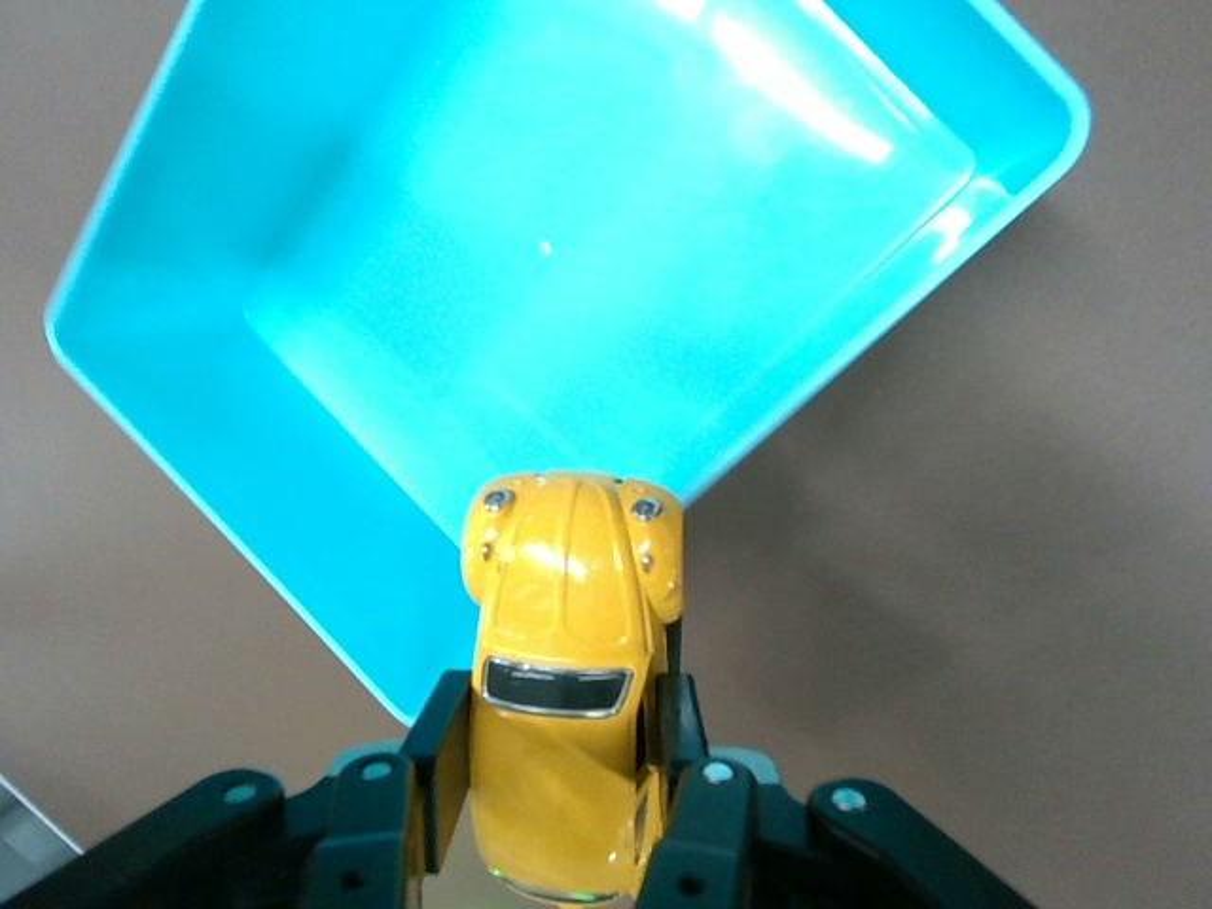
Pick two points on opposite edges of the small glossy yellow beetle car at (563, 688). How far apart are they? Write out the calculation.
Real size ≈ 3.4 cm
Opposite edges: (474, 688), (652, 688)
Size in pixels = 652 − 474 = 178 px
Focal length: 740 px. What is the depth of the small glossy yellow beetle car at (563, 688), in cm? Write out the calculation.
Depth = focal length × real size / size in pixels = 740 × 3.4 / 178 = 14.1 cm
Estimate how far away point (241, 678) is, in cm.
48.9
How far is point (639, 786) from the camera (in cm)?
14.2
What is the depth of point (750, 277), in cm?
31.7
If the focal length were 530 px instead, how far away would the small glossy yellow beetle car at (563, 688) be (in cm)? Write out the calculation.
Depth = focal length × real size / size in pixels = 530 × 3.4 / 178 = 10.1 cm
